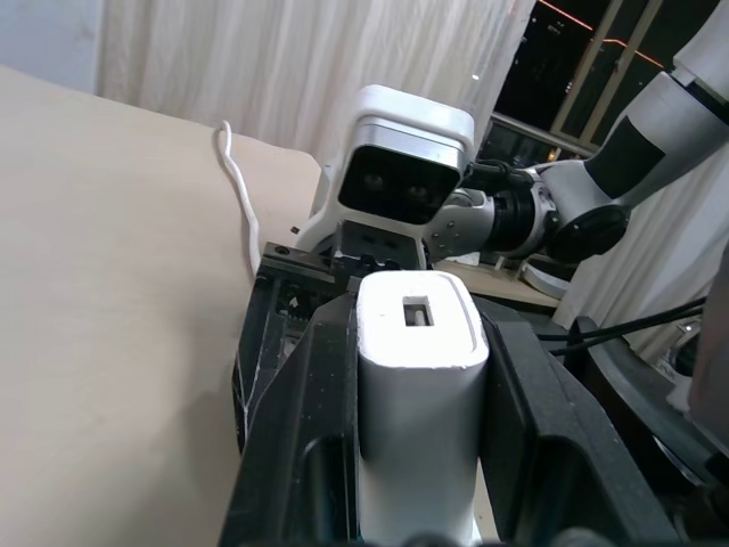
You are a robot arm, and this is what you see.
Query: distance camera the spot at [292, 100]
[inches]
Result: It's about 58 inches away.
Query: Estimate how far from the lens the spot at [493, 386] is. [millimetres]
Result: Estimated at 74 millimetres.
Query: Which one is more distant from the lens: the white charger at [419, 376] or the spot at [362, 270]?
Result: the spot at [362, 270]
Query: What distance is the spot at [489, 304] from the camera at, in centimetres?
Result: The spot at [489, 304] sits about 9 centimetres away.
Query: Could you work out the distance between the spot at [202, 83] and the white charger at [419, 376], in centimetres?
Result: Somewhere around 152 centimetres.
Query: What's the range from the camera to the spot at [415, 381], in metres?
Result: Its depth is about 0.07 metres.
